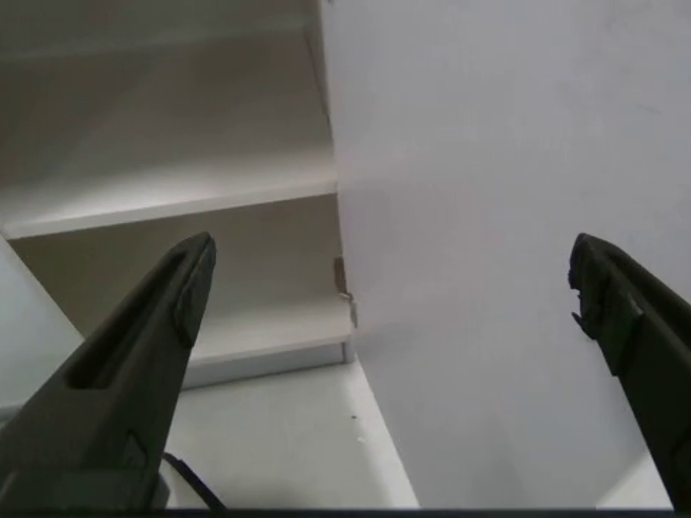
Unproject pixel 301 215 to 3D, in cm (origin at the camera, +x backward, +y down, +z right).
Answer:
(-83.3, -7.7, -7.9)

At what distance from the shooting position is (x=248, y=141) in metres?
0.57

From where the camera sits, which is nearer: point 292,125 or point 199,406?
point 292,125

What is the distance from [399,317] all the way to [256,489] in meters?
0.42

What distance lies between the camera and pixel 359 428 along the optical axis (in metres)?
0.72

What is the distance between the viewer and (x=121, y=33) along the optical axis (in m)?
0.72

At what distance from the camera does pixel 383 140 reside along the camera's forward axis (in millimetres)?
341

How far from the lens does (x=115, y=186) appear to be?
1.737 feet

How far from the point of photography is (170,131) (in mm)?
603

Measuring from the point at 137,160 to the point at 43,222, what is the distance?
12.4 centimetres

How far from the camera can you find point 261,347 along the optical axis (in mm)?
688

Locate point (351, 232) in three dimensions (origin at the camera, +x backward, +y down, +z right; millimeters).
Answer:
(-508, -28, 6)

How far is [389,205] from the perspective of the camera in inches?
14.50

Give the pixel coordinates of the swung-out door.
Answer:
(553, 187)

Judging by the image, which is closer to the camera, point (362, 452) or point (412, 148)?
point (412, 148)

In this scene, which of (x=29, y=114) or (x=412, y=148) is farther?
(x=29, y=114)

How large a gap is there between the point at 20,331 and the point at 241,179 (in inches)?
13.06

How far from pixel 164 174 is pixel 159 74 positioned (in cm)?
25.9
